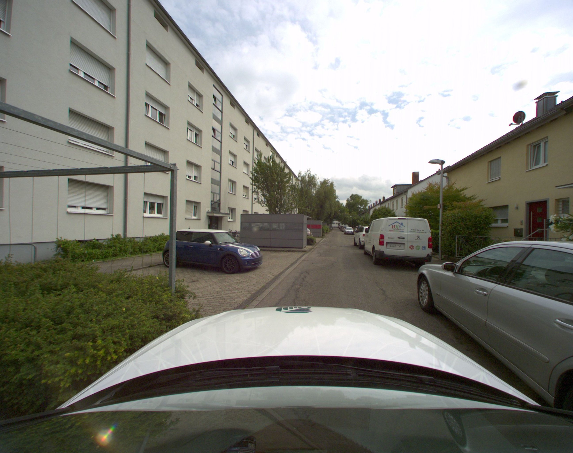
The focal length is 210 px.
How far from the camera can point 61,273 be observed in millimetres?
2886

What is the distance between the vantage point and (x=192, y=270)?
7.37 meters

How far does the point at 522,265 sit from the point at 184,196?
16.4 metres

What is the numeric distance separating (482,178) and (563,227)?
1059 cm

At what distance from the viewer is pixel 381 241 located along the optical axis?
8.04 m

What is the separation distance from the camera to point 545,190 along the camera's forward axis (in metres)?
9.06

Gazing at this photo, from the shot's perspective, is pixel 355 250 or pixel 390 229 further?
pixel 355 250

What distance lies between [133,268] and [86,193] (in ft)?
30.8

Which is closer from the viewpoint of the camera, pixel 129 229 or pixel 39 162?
pixel 39 162

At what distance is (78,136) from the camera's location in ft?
6.13

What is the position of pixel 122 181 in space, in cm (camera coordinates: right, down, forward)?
(-839, -215, 1070)

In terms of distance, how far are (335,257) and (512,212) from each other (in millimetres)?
9285

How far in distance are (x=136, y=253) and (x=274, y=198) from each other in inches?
444

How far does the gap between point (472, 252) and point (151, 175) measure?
14.5 m

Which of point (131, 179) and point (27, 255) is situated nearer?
point (27, 255)

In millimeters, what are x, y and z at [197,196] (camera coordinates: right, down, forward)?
(-7148, -2199, 16452)

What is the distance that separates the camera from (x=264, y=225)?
14.9 meters

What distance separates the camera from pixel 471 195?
12.6 metres

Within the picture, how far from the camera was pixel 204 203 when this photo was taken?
17306 mm

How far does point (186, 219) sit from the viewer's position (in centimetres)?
1534

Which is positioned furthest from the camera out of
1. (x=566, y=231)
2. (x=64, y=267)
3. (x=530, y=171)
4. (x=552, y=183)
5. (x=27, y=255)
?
(x=530, y=171)

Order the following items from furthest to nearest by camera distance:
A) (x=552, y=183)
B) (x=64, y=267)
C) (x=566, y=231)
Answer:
1. (x=552, y=183)
2. (x=566, y=231)
3. (x=64, y=267)

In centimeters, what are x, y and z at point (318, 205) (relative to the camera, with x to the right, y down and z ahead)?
(564, -392, 4398)
